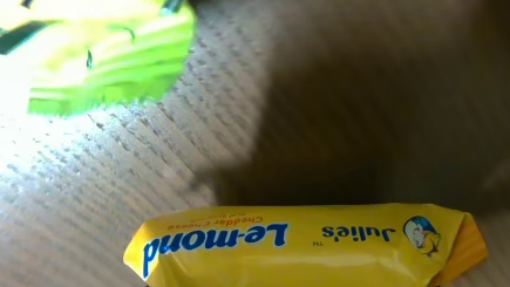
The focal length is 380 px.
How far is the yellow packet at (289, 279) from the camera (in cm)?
7.2
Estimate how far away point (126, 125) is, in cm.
8.7
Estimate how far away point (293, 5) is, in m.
0.073
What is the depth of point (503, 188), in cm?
9.8
